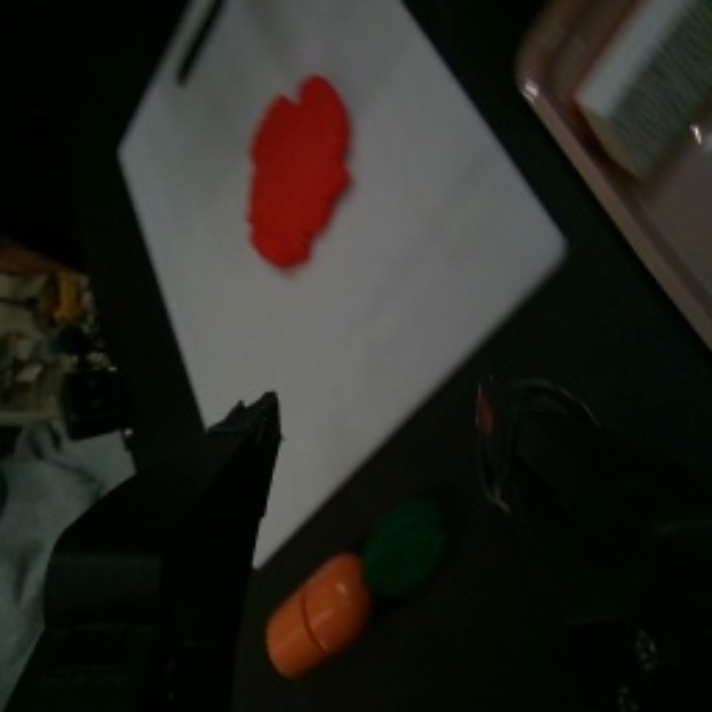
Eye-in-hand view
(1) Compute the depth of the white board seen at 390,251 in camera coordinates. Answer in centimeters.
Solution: 28.6
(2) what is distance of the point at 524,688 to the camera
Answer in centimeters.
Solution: 22.3
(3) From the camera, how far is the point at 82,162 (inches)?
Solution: 21.1
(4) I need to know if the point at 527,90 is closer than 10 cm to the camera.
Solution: no
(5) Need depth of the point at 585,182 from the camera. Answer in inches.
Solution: 8.8
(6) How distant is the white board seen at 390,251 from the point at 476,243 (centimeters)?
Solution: 5.7
